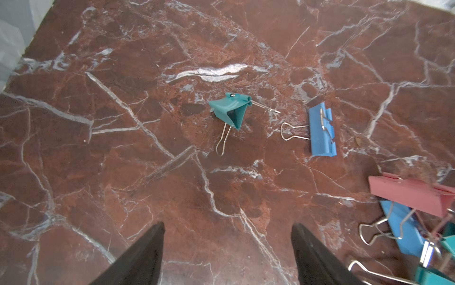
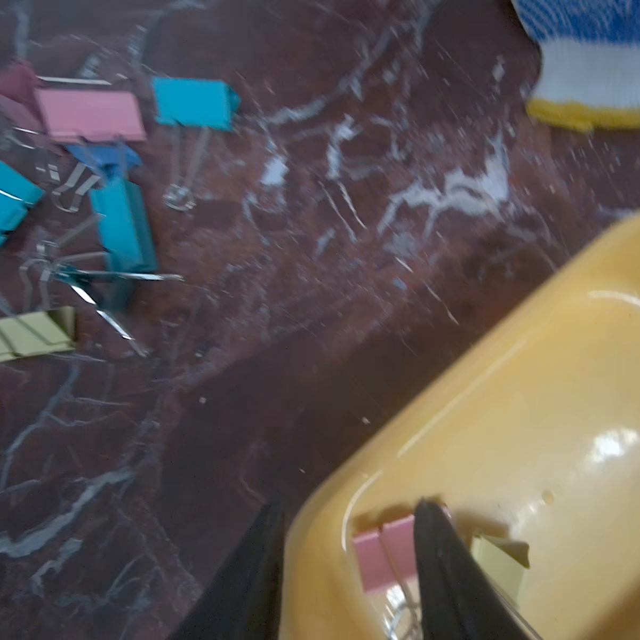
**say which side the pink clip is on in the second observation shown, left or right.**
left

